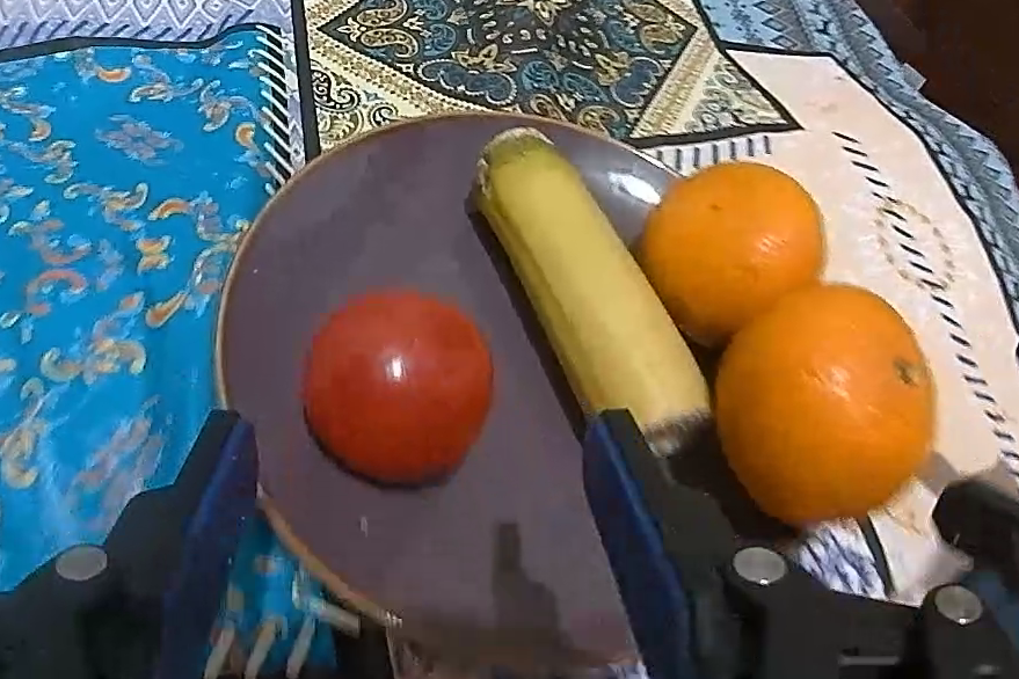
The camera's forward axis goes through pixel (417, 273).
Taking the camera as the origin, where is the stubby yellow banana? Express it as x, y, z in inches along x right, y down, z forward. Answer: (1.9, 0.5, 8.0)
